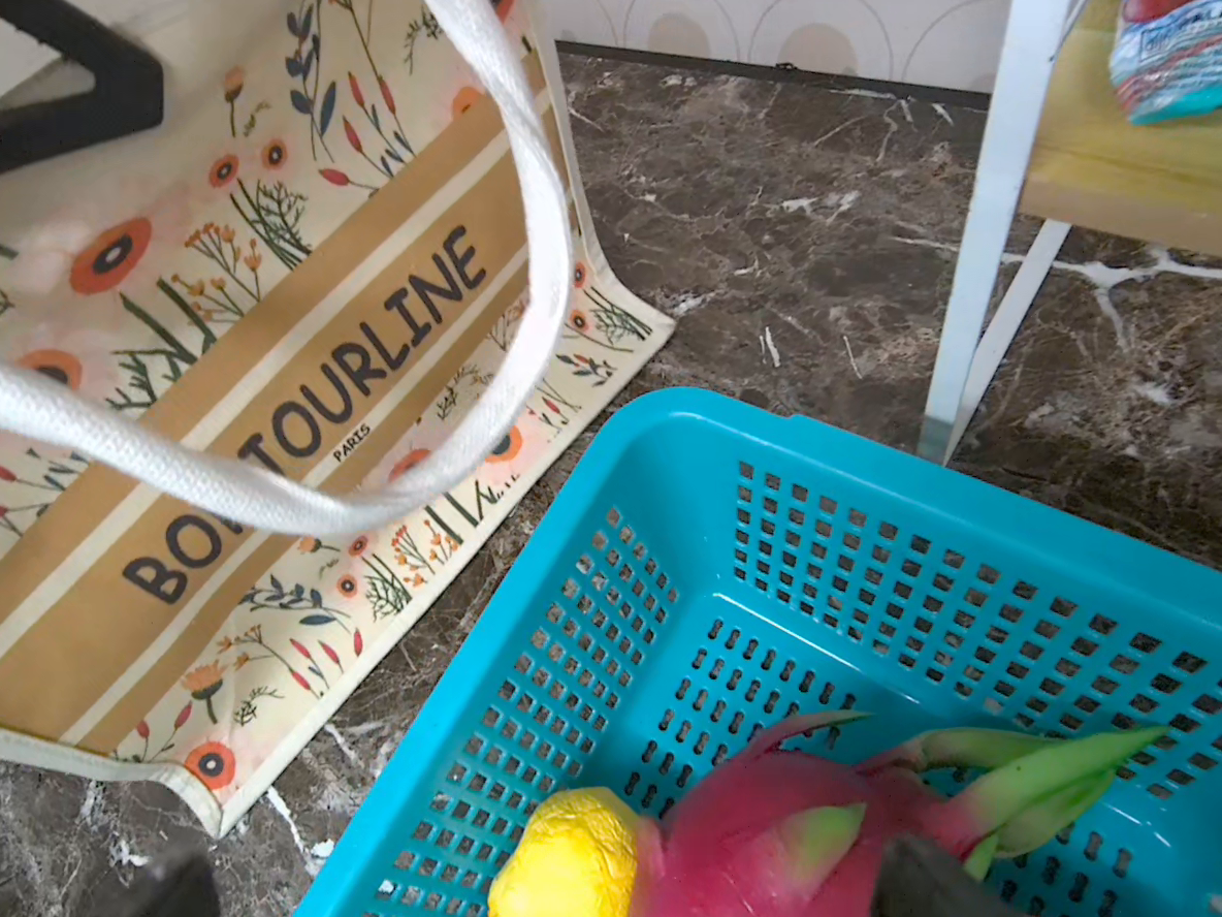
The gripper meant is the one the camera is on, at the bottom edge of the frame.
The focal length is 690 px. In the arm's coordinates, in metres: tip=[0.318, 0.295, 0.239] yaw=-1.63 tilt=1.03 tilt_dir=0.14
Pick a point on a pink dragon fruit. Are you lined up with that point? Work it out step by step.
Pink dragon fruit: at (771, 913)
Going straight down, the gripper lands at: (686, 903)
Error right in the image: about 0.024 m
Error up in the image: about -0.003 m
Image right, in the arm's axes = (cos(yaw), sin(yaw)) = (cos(-1.63), sin(-1.63)) = (-0.059, -0.998)
Image up, in the arm's axes = (-sin(yaw), cos(yaw)) = (0.998, -0.059)
Move = error right * image right + error up * image up = 0.024 * (-0.059, -0.998) + (-0.003) * (0.998, -0.059) = (-0.004, -0.024) m
Goal = tip + move = (0.318, 0.295) + (-0.004, -0.024) = (0.314, 0.271) m
Distance to move = sqrt((-0.004)^2 + (-0.024)^2) = 0.024 m
Lined up (within 0.02 m)? 0.024 >= 0.02, so no
